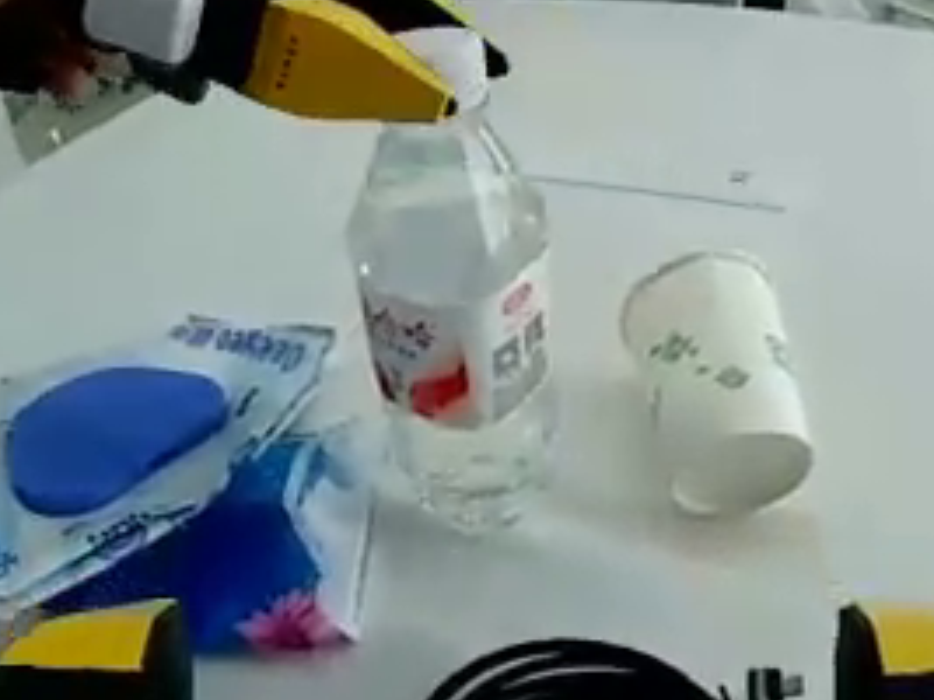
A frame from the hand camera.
width of the paper cup at (x=722, y=383): 5.5 cm.
